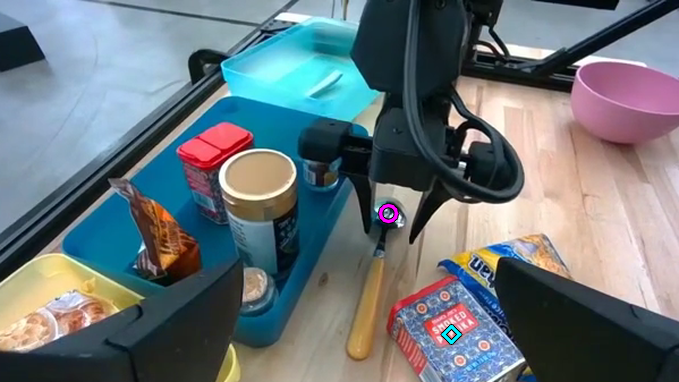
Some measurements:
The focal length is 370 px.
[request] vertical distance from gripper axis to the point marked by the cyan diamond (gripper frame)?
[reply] Down by 4.8 inches
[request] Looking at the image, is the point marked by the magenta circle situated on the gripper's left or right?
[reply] Right
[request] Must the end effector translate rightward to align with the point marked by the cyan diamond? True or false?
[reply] True
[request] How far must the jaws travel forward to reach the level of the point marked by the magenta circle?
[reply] 11.1 inches
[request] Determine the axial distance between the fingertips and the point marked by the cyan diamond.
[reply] 4.9 inches
